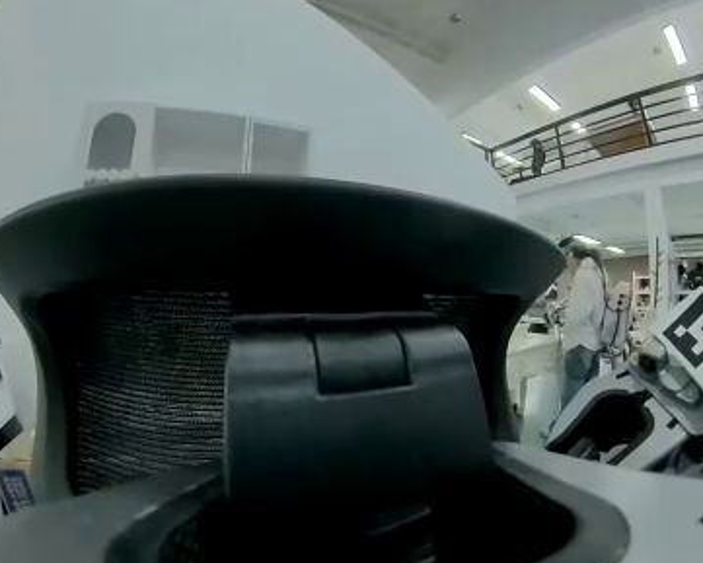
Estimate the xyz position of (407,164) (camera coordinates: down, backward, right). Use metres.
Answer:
(-0.724, -1.725, 0.343)

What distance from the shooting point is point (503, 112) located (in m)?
5.331

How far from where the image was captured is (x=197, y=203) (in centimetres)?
7.9

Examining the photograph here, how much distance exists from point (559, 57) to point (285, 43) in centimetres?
497.1

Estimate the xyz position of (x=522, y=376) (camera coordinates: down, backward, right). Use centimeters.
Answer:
(63.0, -171.2, 113.8)

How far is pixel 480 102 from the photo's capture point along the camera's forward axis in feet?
16.460

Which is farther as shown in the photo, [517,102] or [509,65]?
[517,102]

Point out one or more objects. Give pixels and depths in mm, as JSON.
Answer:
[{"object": "black back support", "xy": [351, 419], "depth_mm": 76}]

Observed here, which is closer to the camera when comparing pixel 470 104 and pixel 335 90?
pixel 335 90

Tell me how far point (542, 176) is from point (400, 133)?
3360 mm

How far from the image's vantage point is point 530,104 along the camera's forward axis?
5.016 meters

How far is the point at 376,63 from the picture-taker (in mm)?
1720

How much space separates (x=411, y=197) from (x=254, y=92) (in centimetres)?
150.0

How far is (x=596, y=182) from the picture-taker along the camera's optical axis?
306.9cm

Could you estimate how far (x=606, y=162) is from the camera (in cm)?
291.1

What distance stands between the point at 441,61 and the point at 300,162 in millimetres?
5538

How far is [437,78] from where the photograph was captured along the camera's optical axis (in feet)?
16.930

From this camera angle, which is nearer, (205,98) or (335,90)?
(205,98)
